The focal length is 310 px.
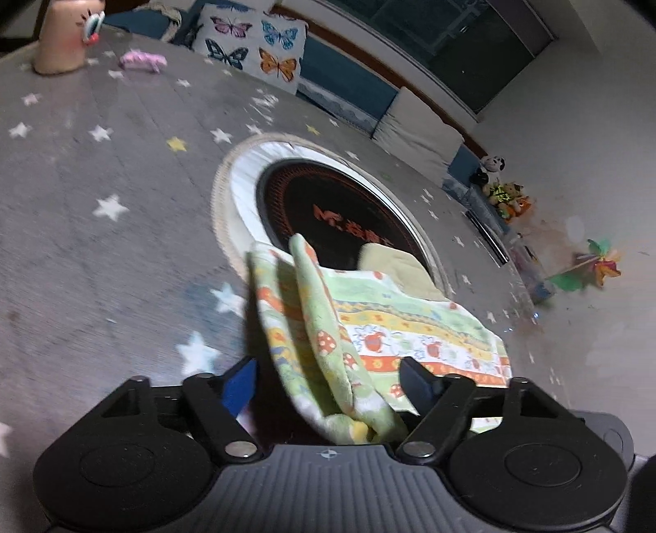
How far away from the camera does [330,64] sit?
1.412 metres

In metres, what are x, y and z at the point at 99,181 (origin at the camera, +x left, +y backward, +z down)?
(0.166, -0.162, -0.077)

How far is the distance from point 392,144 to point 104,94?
5.627 ft

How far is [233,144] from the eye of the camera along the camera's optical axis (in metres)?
0.280

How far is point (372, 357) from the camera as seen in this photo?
0.194 meters

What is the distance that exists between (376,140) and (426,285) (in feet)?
5.400

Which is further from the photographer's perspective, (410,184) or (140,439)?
(410,184)

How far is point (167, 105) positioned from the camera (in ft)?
0.837

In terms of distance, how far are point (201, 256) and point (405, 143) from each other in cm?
179.0

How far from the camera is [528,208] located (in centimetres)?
177.3

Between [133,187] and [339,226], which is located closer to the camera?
[133,187]

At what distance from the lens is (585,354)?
1.214 m

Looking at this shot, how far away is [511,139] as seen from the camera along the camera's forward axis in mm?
2002

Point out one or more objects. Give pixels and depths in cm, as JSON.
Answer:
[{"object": "pinwheel", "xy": [591, 267], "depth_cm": 119.4}, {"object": "grey star-printed table cover", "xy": [103, 172], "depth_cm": 16.7}, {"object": "round black hotplate", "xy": [340, 217], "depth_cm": 32.3}]

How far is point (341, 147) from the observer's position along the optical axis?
44.4 cm

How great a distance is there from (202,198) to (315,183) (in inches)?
6.07

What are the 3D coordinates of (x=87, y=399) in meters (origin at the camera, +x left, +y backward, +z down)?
(0.113, -0.100, 0.051)

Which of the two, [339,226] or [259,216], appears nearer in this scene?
[259,216]
